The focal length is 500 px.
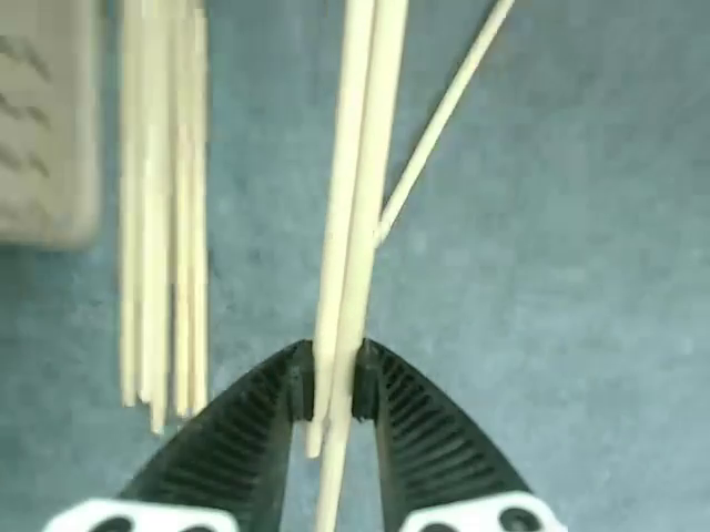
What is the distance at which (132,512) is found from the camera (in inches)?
2.87

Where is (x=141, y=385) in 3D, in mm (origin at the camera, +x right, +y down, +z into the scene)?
(-94, 50, 209)

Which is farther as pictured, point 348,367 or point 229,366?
point 229,366

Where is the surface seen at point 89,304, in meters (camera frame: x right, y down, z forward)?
(-0.115, 0.016, 0.206)

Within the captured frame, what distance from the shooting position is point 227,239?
0.678ft

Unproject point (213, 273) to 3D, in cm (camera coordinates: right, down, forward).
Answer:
(-6.4, 0.3, 20.8)

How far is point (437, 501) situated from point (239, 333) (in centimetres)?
14.7

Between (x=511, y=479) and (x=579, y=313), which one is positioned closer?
(x=511, y=479)

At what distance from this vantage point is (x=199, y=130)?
0.656 ft

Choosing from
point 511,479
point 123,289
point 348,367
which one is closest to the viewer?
point 511,479

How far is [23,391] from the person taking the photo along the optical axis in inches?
8.19

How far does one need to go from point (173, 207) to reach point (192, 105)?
0.041m

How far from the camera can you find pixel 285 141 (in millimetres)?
203

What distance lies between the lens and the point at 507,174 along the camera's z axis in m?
0.211

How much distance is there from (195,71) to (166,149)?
0.106 feet

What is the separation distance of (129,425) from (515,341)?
0.169 meters

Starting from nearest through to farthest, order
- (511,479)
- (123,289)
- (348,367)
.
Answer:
(511,479) → (348,367) → (123,289)

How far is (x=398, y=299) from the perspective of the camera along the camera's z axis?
21.4 cm

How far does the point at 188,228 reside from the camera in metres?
0.204

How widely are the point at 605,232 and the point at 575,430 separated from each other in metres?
0.089

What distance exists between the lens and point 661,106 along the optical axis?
21.1 cm

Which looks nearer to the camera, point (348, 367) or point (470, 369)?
point (348, 367)
